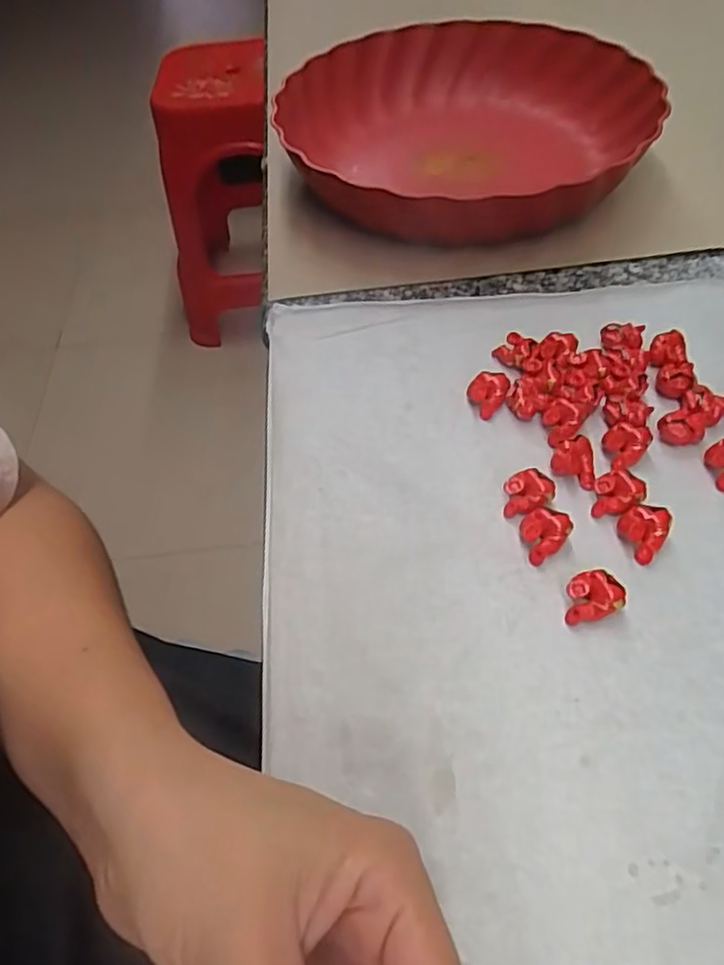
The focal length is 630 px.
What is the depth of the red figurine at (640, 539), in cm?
26.1
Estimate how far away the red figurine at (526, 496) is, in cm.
27.5
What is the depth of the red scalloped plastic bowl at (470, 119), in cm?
43.5
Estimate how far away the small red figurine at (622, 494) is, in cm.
27.2
